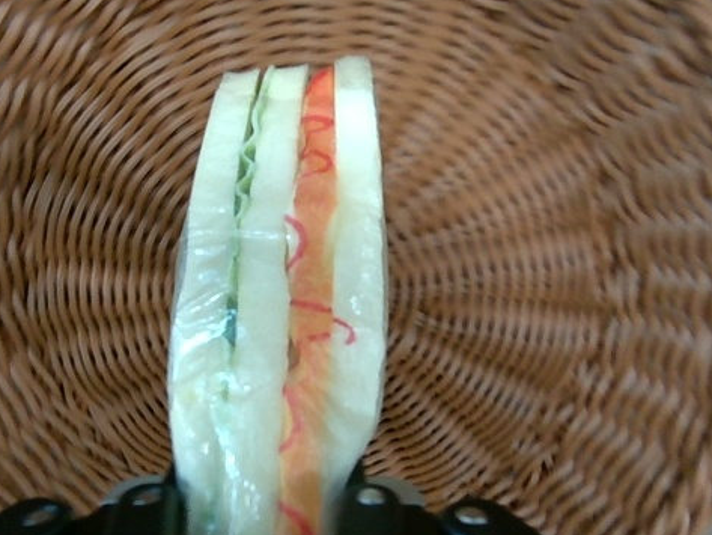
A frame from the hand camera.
> Tell me how far into the scene pixel 581,362 sits, measured from the camera. (in millimeters) Digits only.
228
> What depth does the camera see the sandwich at? (in millimeters) Digits only.
130
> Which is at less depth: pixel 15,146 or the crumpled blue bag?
crumpled blue bag not visible
> How far off is pixel 125,303 from whoever took this picture? (in millimeters) Digits only.
218
